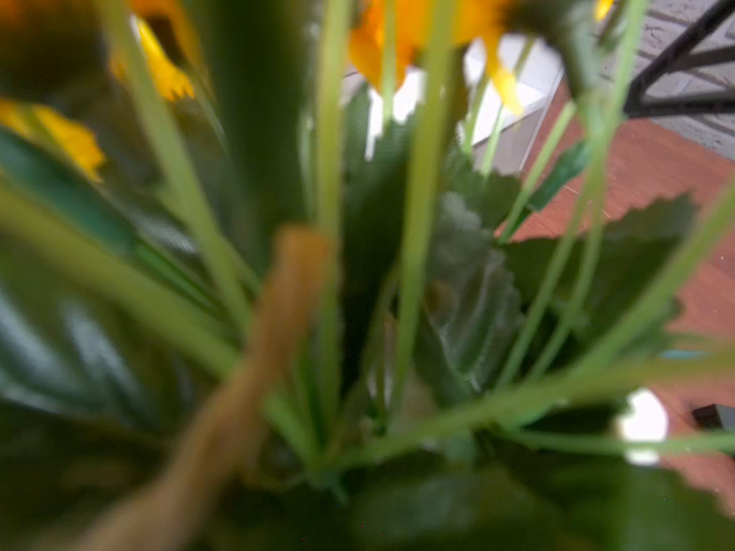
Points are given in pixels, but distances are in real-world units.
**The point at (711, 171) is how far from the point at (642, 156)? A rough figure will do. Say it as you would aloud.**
Eight centimetres

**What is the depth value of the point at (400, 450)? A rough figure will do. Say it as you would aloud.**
Seven centimetres

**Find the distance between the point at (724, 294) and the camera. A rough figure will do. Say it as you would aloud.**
Thirty-one centimetres

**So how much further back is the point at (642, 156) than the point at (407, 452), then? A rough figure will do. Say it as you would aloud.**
Thirty-six centimetres

